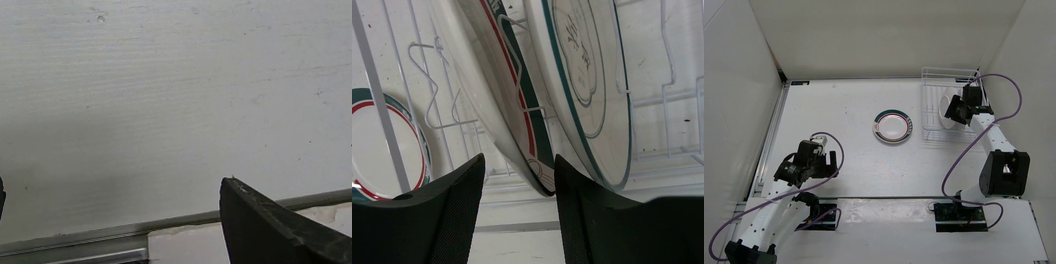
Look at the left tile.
Q1. From the fingertips, how far forward (along the gripper axis) is the metal rail @ (70, 254)?
A1. Close to 0.026 m.

Q2. Left/right offset of the metal rail @ (70, 254) with respect to the end effector?
A2. Should be 0.030 m to the left.

